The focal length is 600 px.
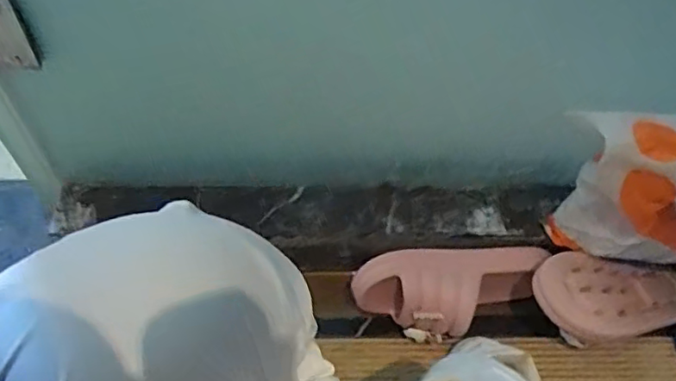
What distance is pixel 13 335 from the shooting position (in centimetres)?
27.9

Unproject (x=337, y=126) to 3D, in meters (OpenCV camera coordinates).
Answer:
(0.000, -0.072, 0.675)

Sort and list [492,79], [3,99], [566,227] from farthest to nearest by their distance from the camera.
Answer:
[566,227] > [492,79] > [3,99]

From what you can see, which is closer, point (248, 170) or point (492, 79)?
point (492, 79)

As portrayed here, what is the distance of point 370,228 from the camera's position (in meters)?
0.727

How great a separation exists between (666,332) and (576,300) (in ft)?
0.583

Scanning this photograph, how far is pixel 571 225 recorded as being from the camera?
0.719 meters

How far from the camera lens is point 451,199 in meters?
0.774

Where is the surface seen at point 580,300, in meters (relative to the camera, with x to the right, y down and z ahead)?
(0.279, 0.126, 0.691)

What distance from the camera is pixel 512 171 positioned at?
765 millimetres

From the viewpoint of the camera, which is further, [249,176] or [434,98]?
[249,176]

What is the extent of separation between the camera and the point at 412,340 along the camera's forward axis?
751mm

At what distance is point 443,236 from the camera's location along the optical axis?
2.443 feet

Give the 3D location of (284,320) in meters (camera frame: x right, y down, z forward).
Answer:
(-0.028, 0.068, 0.315)

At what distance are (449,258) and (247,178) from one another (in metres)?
0.267

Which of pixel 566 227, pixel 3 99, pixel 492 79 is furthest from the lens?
pixel 566 227

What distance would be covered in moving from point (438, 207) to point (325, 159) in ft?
0.519

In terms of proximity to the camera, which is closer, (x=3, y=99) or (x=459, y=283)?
(x=3, y=99)

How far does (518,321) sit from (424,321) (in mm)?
163

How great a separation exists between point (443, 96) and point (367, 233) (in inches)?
7.46

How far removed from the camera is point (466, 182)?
0.772 meters

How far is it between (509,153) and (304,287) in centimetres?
45.5

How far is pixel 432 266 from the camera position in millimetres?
712
